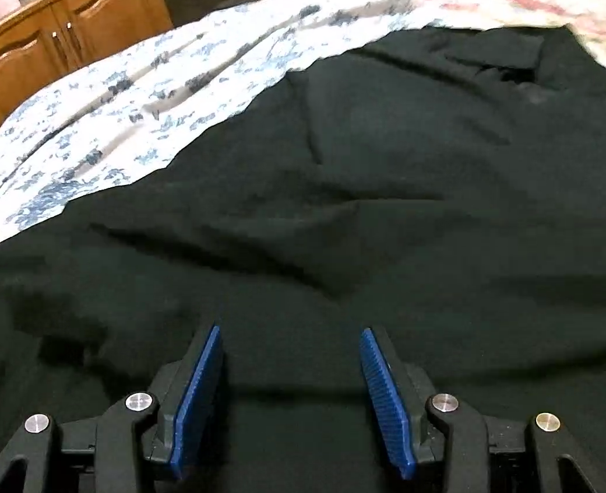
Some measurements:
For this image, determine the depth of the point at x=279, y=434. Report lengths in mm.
~108 millimeters
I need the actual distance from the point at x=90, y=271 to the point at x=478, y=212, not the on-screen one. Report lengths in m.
~0.186 meters
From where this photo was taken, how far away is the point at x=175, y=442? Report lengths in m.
~0.065 meters
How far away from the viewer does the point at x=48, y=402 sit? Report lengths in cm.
~11.4 centimeters
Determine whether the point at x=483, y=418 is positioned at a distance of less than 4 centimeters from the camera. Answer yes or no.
no
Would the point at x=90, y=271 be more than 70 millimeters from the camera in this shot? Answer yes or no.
yes
